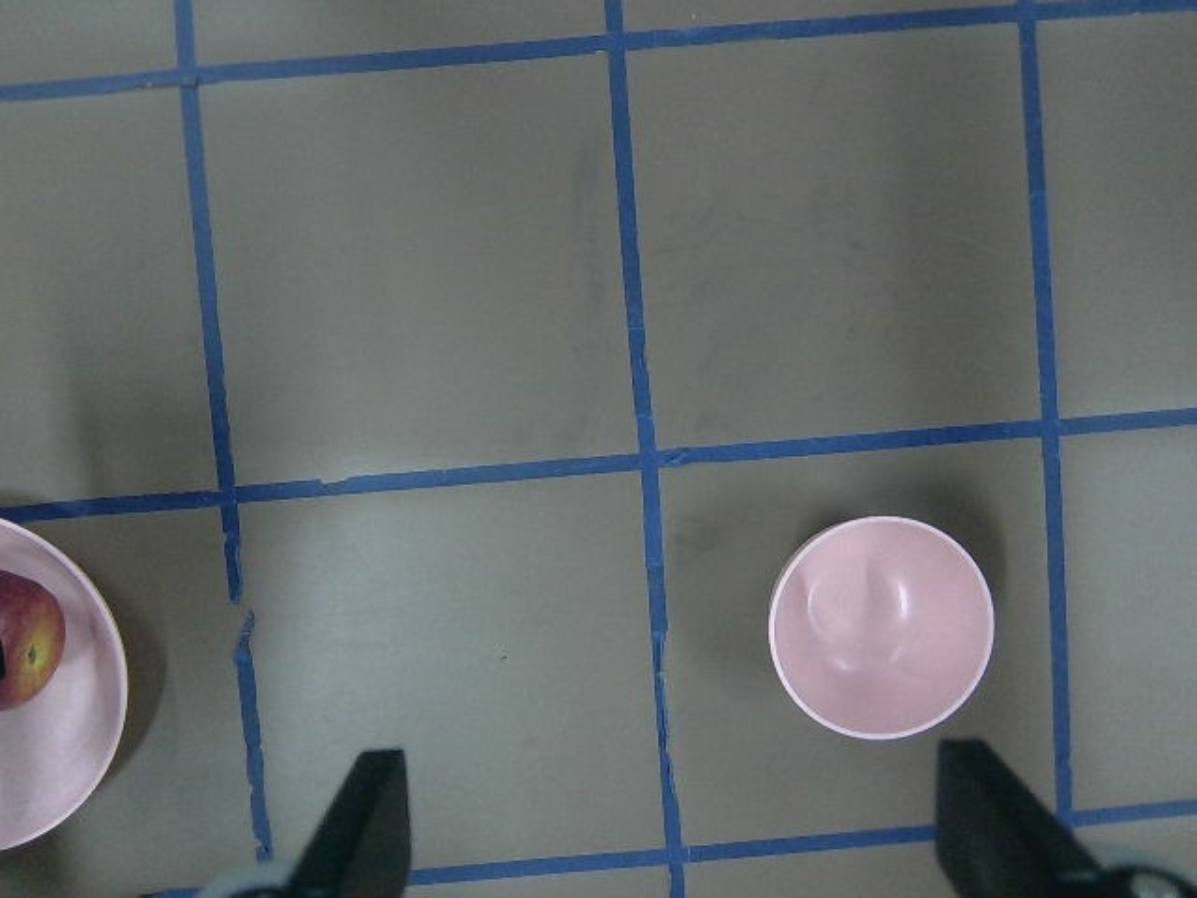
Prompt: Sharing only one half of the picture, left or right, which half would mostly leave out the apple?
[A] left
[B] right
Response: B

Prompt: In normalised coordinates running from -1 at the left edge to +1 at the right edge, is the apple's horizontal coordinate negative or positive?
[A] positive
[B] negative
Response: B

